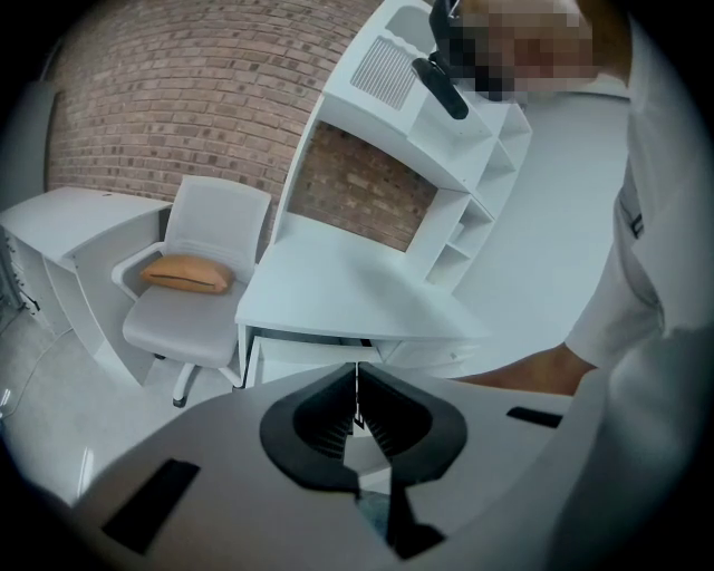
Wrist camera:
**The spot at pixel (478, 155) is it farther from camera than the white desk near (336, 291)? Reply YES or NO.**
YES

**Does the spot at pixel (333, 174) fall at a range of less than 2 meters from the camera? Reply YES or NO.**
YES

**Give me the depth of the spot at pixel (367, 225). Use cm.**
About 90.1 centimeters from the camera.

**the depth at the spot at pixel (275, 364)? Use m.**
0.398 meters, roughly.

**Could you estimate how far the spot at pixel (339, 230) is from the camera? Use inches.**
Estimated at 31.5 inches.

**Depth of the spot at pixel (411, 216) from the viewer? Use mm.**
939 millimeters from the camera.

